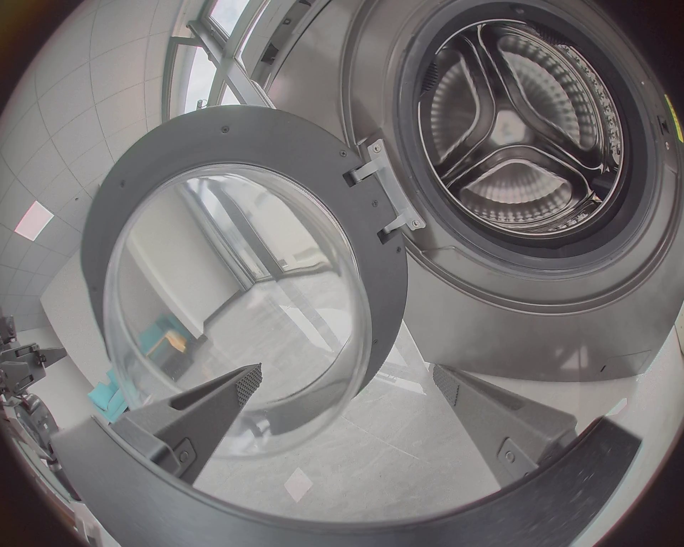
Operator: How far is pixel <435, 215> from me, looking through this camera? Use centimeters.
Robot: 21.5 centimeters
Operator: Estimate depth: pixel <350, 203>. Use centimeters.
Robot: 20.8 centimeters
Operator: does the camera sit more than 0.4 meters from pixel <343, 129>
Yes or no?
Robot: No
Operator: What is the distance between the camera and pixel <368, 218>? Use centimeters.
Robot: 21.8 centimeters
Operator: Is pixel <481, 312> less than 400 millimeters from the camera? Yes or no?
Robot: Yes
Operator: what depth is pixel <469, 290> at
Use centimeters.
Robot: 25.1 centimeters
